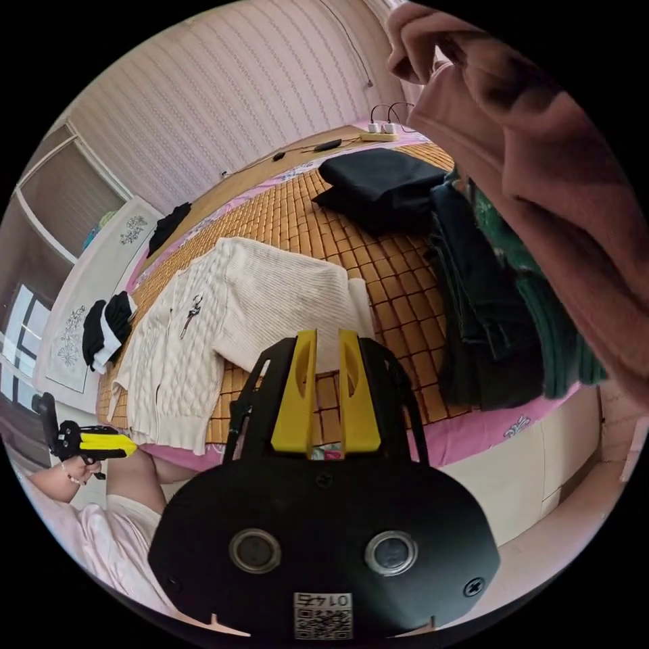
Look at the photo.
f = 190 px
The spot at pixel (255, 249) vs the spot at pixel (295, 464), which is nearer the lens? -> the spot at pixel (295, 464)
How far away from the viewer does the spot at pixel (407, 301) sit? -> 26.6 cm
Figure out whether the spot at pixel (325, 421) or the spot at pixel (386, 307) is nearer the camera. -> the spot at pixel (325, 421)
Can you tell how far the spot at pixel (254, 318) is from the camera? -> 34.3 cm
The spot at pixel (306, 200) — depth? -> 50.4 cm
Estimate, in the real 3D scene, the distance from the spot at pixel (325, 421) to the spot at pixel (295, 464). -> 20.5 cm
